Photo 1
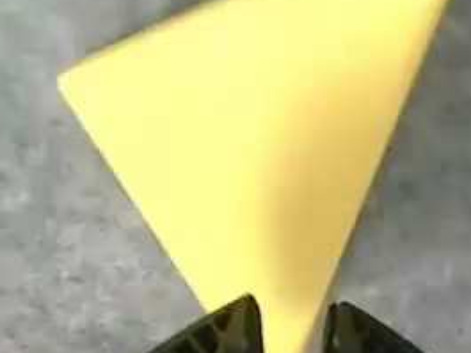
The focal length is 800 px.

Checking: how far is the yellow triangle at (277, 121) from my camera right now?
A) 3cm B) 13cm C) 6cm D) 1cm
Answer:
B)
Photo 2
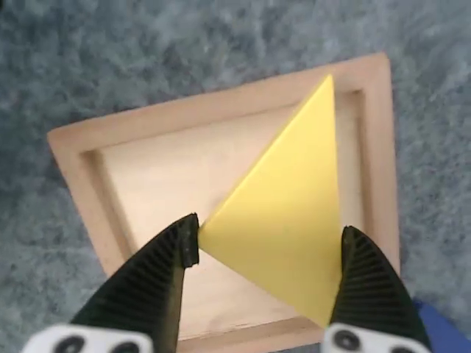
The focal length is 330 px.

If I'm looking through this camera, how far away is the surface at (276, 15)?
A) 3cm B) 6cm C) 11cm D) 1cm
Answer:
C)
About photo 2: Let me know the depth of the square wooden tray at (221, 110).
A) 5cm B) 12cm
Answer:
B)
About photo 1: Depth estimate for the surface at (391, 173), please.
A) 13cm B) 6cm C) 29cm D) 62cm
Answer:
A)
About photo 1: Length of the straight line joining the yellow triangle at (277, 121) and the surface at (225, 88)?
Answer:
1cm
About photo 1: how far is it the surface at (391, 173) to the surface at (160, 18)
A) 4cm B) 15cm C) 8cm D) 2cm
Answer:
A)
